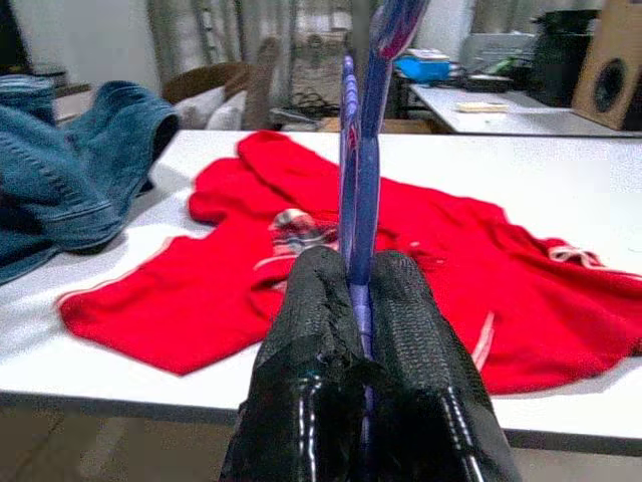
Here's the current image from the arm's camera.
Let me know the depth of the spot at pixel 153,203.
~506 mm.

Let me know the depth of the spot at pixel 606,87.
~868 mm.

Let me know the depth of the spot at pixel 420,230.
~410 mm.

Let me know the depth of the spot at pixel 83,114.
~498 mm.

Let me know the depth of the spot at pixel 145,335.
~286 mm.

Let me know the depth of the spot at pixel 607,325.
~272 mm.

